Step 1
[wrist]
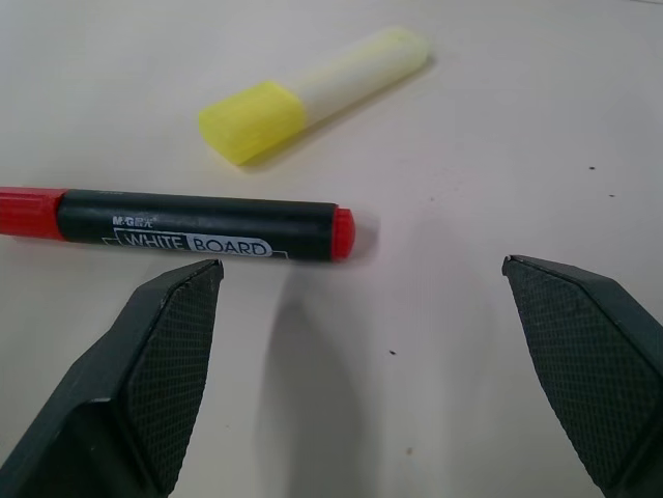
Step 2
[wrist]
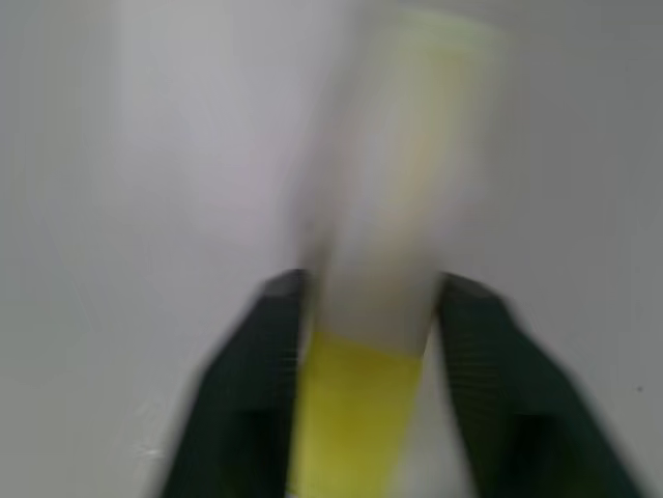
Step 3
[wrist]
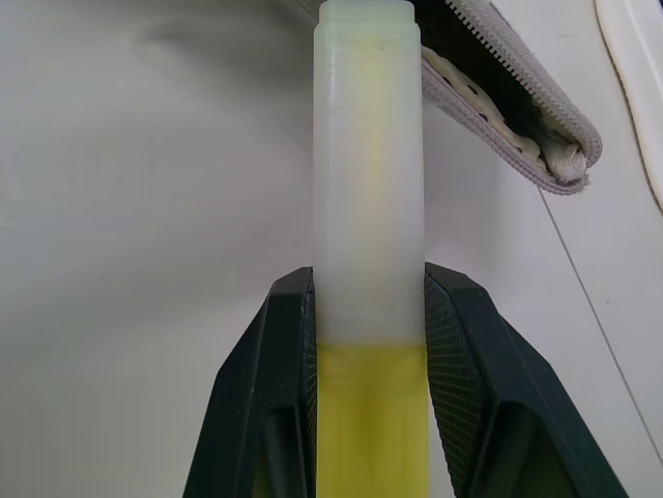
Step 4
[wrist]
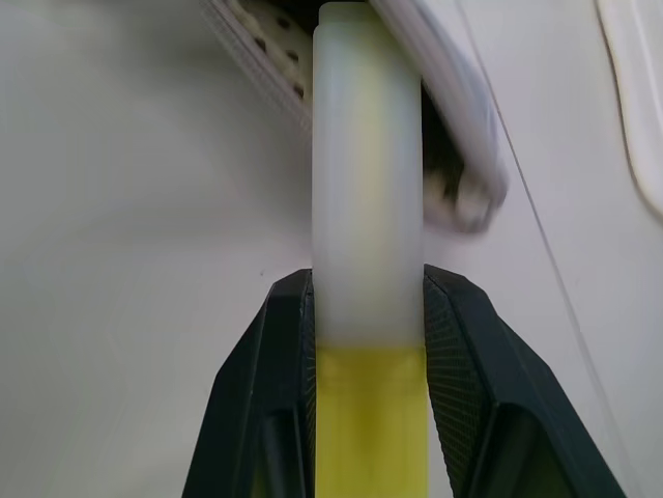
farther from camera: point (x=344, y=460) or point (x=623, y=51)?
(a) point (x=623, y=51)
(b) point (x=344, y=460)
(a)
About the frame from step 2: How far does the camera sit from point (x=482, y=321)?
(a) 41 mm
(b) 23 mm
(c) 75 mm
(c)
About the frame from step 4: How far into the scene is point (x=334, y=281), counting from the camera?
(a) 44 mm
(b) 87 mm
(b)
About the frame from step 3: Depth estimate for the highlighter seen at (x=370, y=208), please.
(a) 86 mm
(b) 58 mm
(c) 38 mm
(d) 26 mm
(a)
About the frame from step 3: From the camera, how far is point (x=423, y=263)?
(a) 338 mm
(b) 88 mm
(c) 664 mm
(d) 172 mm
(b)
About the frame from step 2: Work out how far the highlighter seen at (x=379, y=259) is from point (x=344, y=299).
11 mm
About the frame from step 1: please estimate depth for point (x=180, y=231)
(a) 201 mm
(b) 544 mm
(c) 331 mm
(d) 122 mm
(d)
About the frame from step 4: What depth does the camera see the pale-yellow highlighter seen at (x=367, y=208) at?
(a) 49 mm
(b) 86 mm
(b)
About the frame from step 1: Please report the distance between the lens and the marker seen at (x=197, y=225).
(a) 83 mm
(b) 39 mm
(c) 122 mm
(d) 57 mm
(c)
